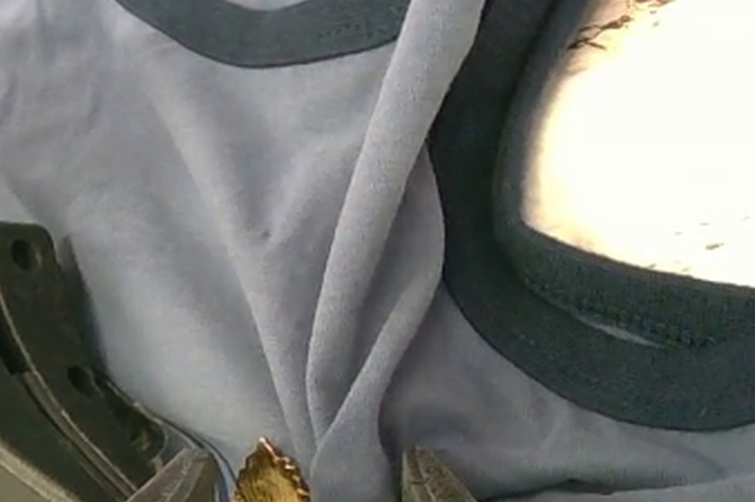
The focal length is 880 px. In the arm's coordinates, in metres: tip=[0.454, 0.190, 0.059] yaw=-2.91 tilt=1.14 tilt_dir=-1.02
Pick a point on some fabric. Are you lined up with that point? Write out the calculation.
Fabric: pixel (257, 83)
Spot straight below the gripper: (333, 474)
Offset right in the image ≈ -0.042 m
Offset up in the image ≈ 0.098 m
Image right, in the arm's axes = (cos(yaw), sin(yaw)) = (cos(-2.91), sin(-2.91)) = (-0.973, -0.230)
Image up, in the arm's axes = (-sin(yaw), cos(yaw)) = (0.230, -0.973)
Move = offset right × image right + offset up × image up = -0.042 × (-0.973, -0.230) + 0.098 × (0.230, -0.973) = (0.063, -0.086) m
Target = tip + move = (0.454, 0.190) + (0.063, -0.086) = (0.517, 0.104) m
Distance to move = √(0.063² + (-0.086)²) = 0.107 m
Lined up (within 0.02 m)? 0.107 ≥ 0.02, so no
